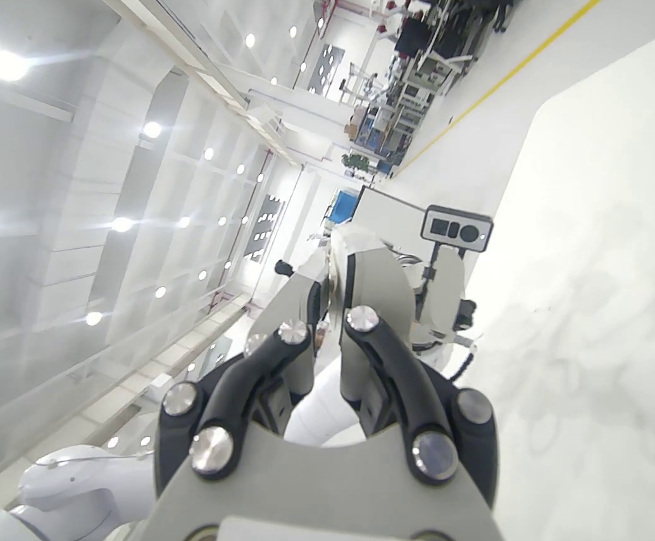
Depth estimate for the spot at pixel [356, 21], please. About 5.58 m
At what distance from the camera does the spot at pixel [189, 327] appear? About 6.03 m
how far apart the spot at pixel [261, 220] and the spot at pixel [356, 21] About 4.41 m
